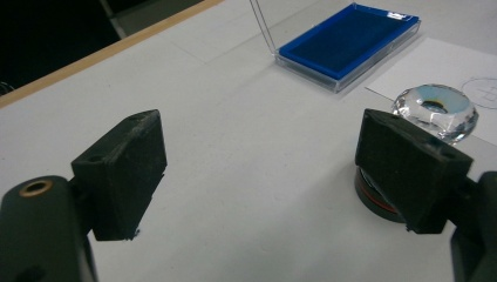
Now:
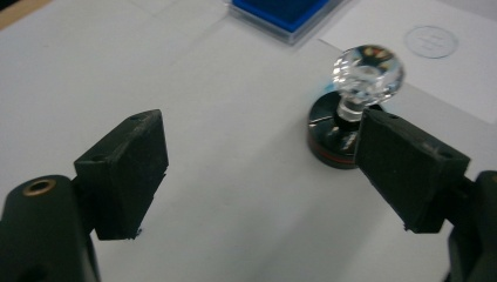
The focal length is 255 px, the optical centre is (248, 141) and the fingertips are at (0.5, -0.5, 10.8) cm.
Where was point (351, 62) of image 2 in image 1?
[413, 101]
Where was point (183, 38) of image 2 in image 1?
[230, 82]
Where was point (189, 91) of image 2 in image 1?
[232, 130]
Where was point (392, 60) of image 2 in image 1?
[462, 98]
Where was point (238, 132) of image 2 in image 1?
[280, 173]
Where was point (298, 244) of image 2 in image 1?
out of view
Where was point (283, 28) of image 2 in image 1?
[329, 76]
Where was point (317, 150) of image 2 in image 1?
[366, 198]
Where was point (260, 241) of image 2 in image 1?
out of view
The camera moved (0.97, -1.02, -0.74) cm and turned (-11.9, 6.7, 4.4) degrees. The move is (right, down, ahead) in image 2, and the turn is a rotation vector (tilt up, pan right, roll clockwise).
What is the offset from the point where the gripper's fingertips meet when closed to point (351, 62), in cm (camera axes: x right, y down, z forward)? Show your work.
Same point in image 1: (413, 101)
Lens distortion: small
Corrected for the turn = (413, 101) rotated by (11.9, -6.7, -4.4) degrees = (376, 37)
Parallax in x = 376 - 351 = 25 px
Pixels from centre = 376 - 248 = 128 px
Depth = (focal length · move right - pixels from centre · move ahead) / parallax = (255 · 0.97 - 128 · (-0.74)) / 25 = (247.35 - (-94.72)) / 25 = 342.07 / 25 = 13.7 cm
Right of the camera = (x - centre x) · depth / focal length = (351 - 248) · 13.7 / 255 = 5.5 cm
Down from the camera = (y - centre y) · depth / focal length = (62 - 141) · 13.7 / 255 = -4.2 cm
Offset = (right, down, depth) - fingertips = (5.5, -4.2, 13.7) - (0.5, -0.5, 10.8) = (5.0, -3.7, 2.9) cm
Between the fingers? no
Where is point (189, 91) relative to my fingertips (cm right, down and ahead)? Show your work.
Same point in image 1: (232, 130)
Lens distortion: small
Corrected for the turn = (232, 130) rotated by (11.9, -6.7, -4.4) degrees = (198, 78)
Parallax in y = 78 - 91 = -13 px
Pixels from centre = 78 - 141 = -63 px
Depth = (focal length · move down - pixels from centre · move ahead) / parallax = (255 · (-1.02) - (-63) · (-0.74)) / (-13) = (-260.1 - 46.62) / (-13) = -306.72 / (-13) = 23.6 cm
Right of the camera = (x - centre x) · depth / focal length = (189 - 248) · 23.6 / 255 = -5.5 cm
Down from the camera = (y - centre y) · depth / focal length = (91 - 141) · 23.6 / 255 = -4.6 cm
Offset = (right, down, depth) - fingertips = (-5.5, -4.6, 23.6) - (0.5, -0.5, 10.8) = (-6.0, -4.1, 12.8) cm
Between the fingers? no
